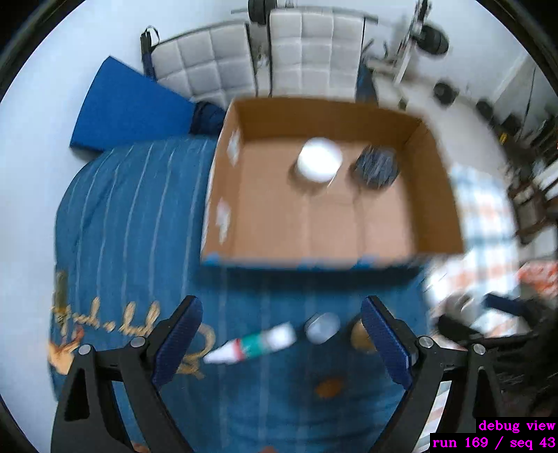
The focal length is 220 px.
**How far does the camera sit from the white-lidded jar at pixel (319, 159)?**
Looks like 311mm.

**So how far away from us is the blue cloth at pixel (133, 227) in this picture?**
About 332mm from the camera.

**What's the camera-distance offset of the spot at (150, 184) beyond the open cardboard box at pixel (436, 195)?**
Around 91mm deeper.

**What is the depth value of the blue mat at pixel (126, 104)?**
416mm, roughly.

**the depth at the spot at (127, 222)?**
Depth: 332mm.

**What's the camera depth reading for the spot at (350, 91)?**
Roughly 795mm from the viewpoint.

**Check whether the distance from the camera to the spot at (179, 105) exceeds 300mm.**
yes

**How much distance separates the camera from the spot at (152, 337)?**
It's about 69mm away.

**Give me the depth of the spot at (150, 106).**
Looks like 506mm.

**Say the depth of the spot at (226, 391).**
It's about 273mm away.

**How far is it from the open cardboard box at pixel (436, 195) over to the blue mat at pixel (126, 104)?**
My estimate is 784mm.

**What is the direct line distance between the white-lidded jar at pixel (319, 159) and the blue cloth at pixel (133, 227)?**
About 352mm.

